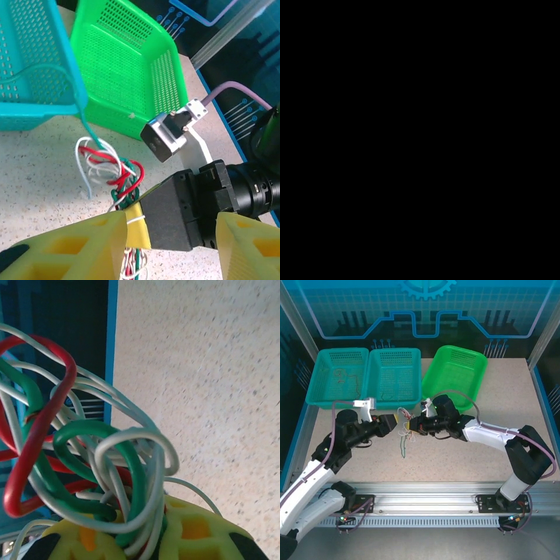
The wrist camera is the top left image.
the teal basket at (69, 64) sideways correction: 0.14 m left
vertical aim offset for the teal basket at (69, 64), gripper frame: 0.02 m up
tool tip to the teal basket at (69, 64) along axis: 0.26 m
